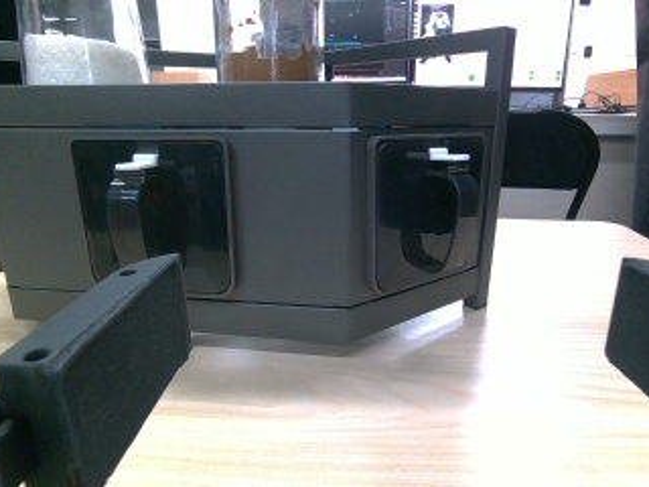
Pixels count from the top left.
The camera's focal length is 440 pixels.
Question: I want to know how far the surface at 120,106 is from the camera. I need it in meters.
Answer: 0.237 meters from the camera.

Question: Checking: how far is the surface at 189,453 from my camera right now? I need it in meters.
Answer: Its depth is about 0.185 meters.

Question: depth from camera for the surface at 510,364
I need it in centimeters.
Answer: Somewhere near 25.4 centimeters.

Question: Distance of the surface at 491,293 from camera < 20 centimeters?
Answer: no

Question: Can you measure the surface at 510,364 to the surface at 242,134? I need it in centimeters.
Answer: roughly 19.9 centimeters

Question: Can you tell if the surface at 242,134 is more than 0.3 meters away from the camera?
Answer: no

